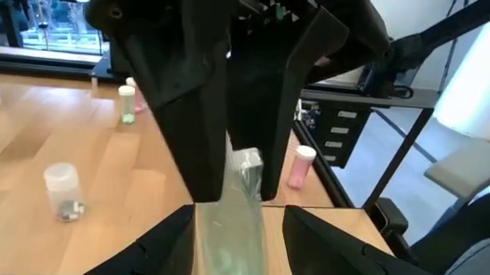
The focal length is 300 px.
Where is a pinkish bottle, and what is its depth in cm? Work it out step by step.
Pixel: (306, 152)
Edges: (294, 188), (308, 146)
Apparent size = sqrt((308 - 294)^2 + (188 - 146)^2) = 44 px
True size: about 6.6 cm
Distance = focal length * true size / apparent size = 300 * 6.6 / 44 = 45.0 cm
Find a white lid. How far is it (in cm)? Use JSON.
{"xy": [61, 177], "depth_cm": 31.3}
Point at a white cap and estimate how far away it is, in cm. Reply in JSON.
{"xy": [126, 89], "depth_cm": 51.0}
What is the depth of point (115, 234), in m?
0.338
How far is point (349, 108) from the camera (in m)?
0.731
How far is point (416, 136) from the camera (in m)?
0.282
